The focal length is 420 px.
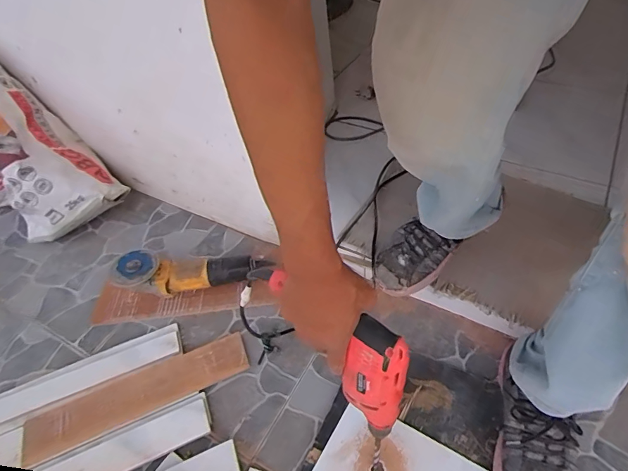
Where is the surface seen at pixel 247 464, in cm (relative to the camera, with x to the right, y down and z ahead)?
(-10.5, 36.6, 67.9)

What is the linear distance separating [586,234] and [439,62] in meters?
0.621

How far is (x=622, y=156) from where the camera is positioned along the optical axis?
3.142 feet

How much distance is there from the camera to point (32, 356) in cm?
87.9

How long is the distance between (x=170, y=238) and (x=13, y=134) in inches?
15.84

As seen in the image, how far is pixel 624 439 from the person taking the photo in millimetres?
629

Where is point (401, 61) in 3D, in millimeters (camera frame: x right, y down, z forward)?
(72, -142, 335)

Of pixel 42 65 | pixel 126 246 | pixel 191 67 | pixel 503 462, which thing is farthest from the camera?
pixel 126 246

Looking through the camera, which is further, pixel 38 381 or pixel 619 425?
pixel 38 381

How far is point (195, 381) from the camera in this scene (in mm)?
776

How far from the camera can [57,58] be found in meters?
0.856

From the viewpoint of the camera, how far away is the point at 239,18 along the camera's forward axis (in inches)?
10.68

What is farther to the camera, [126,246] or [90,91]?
[126,246]

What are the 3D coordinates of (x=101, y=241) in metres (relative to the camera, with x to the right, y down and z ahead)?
(-0.531, 0.014, 1.085)

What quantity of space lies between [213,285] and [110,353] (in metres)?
0.232

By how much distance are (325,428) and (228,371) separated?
0.210 meters

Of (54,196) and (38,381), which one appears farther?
(54,196)

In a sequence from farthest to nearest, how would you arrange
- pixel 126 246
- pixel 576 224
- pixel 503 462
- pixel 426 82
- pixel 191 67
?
pixel 126 246, pixel 576 224, pixel 191 67, pixel 503 462, pixel 426 82

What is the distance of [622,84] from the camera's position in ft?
3.222

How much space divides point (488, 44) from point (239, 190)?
65.5 centimetres

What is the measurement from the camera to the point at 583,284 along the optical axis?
458 mm

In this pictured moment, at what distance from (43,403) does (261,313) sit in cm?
41.8

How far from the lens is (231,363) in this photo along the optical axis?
2.601 feet
